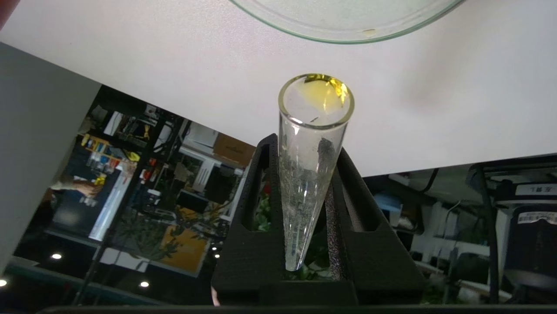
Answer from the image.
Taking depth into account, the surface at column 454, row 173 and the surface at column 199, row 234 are 2.58 meters apart.
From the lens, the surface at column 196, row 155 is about 2.73 meters away.
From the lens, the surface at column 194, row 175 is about 2.86 meters away.
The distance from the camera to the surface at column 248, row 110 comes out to 0.33 meters.
